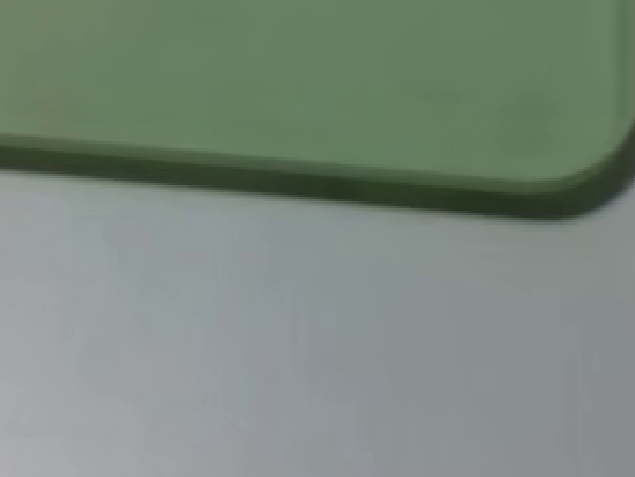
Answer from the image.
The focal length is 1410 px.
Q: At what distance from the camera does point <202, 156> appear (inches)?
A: 16.1 inches.
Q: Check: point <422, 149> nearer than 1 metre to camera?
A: Yes.
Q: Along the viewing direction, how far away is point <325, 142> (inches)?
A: 16.4 inches.
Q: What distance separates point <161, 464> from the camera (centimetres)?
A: 37.1 centimetres.
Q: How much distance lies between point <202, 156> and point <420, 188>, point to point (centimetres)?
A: 6.4 centimetres.
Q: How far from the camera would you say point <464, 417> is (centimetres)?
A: 37.7 centimetres.
